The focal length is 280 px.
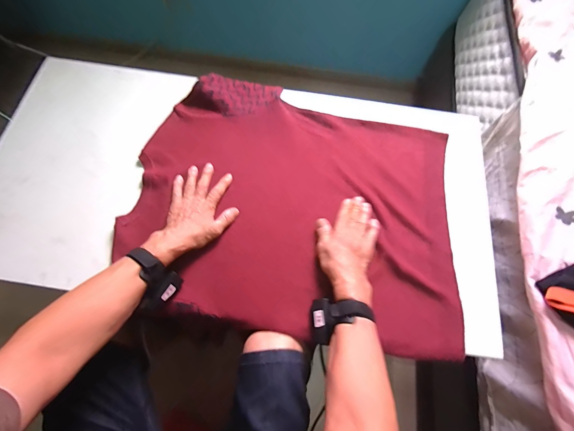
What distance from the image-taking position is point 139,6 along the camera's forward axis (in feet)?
4.221

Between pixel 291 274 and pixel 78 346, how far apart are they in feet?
1.027

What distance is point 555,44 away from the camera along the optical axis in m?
0.586

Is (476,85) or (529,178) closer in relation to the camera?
(529,178)

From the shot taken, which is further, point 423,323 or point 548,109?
point 548,109

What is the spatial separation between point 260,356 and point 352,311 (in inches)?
6.20

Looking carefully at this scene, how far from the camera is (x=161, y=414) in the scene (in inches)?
27.55

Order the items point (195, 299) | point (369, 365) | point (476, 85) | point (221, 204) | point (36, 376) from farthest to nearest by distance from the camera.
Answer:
point (476, 85) → point (221, 204) → point (195, 299) → point (369, 365) → point (36, 376)

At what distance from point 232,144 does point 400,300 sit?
43.3 cm

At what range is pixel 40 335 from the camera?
0.291 meters

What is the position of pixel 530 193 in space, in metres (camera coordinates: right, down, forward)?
(0.423, -0.038, 0.503)

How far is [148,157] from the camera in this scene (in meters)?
0.553

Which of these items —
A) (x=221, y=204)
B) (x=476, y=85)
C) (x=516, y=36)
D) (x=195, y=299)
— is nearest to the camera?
(x=195, y=299)

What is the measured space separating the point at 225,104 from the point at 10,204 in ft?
1.466

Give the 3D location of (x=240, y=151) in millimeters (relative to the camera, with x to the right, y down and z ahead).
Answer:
(-95, -129, 571)

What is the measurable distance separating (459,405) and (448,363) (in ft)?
0.296

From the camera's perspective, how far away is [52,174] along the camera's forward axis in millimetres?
523

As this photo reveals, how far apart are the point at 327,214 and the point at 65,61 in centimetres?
67.2

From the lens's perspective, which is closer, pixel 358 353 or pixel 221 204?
pixel 358 353

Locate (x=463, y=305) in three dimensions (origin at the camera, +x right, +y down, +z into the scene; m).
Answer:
(0.307, 0.158, 0.493)

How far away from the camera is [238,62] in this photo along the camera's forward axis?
4.415 ft

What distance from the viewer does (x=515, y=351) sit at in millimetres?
495

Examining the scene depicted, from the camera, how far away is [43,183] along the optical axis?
1.698 feet
